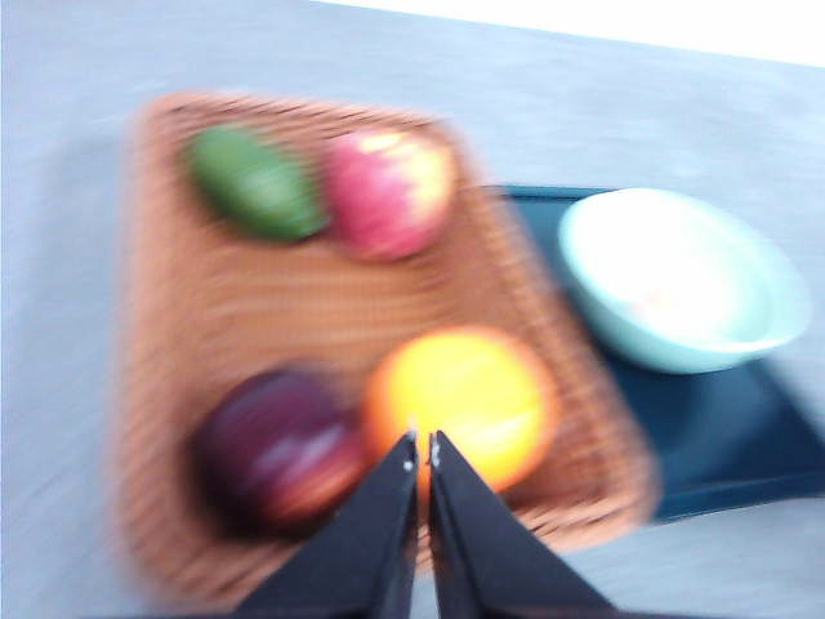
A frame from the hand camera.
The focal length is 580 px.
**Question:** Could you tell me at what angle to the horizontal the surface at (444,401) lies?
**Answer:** About 15 degrees

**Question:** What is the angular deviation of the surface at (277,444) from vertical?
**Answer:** About 72 degrees

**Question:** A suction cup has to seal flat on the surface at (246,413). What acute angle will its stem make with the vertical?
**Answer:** About 20 degrees

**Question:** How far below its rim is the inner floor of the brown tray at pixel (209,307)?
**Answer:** About 5.6 cm

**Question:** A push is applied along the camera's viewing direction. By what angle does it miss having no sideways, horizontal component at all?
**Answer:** About 44 degrees

